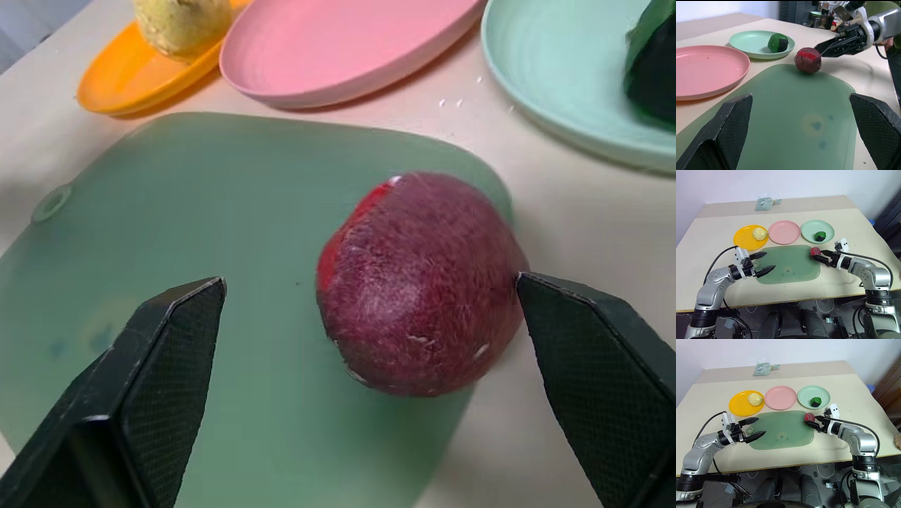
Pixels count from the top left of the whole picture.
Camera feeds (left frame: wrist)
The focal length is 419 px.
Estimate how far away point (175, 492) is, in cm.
7.0
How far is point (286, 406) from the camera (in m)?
0.144
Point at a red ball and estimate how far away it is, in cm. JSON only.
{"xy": [423, 286], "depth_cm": 9.4}
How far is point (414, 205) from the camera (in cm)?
10.7
